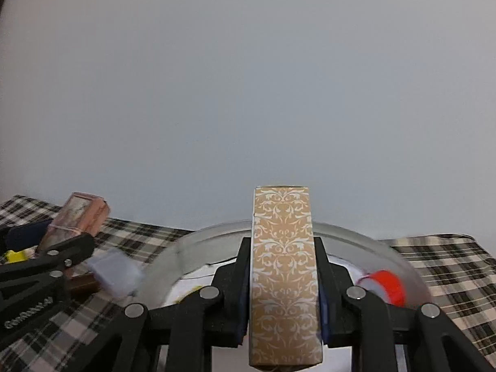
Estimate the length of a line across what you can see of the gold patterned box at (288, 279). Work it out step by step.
Real span ~ 2.5 cm
Edges: (250, 279), (317, 279)
Apparent span = 317 - 250 = 67 px
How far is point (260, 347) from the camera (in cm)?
7.0
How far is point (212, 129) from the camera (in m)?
0.37
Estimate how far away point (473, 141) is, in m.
0.36
